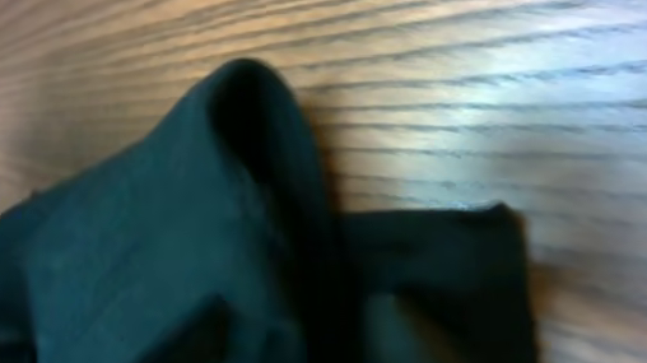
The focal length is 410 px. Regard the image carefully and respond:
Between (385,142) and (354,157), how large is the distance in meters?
0.012

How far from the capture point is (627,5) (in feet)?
0.352

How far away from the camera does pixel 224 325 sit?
8.5 centimetres

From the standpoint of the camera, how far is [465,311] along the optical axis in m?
0.121

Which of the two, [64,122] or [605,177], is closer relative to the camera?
[605,177]

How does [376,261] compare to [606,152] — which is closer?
[606,152]

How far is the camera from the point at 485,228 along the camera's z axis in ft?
0.399

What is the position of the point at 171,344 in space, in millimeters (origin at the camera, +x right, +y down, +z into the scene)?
(-24, 26, 66)

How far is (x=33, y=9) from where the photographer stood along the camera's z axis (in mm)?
223

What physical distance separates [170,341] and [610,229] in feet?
0.358

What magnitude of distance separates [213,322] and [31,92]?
0.727 feet

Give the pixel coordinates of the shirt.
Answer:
[154, 266]

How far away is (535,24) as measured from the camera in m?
0.116

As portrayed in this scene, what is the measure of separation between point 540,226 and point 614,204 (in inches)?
0.71

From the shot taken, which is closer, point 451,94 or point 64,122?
point 451,94

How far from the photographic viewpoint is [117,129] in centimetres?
19.2

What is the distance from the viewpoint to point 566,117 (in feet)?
0.373

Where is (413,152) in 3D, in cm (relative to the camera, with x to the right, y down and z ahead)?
(2.8, -0.9, 13.2)
